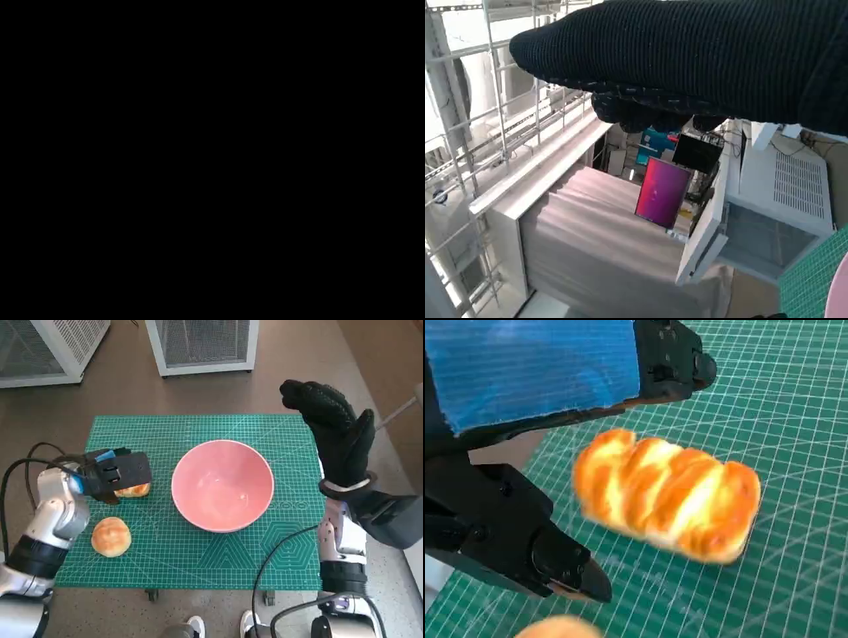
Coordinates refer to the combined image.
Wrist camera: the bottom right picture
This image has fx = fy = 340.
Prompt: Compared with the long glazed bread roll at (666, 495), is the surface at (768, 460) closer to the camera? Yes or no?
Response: No.

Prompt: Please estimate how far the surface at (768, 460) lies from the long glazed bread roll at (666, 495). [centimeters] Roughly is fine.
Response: Approximately 8 centimeters.

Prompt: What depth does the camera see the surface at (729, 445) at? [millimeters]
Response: Approximately 231 millimeters.

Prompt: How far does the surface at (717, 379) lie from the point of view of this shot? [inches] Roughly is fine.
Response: Approximately 10 inches.

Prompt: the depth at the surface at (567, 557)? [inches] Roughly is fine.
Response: Approximately 4 inches.

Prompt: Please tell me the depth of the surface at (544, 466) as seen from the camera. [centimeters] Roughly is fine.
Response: Approximately 27 centimeters.

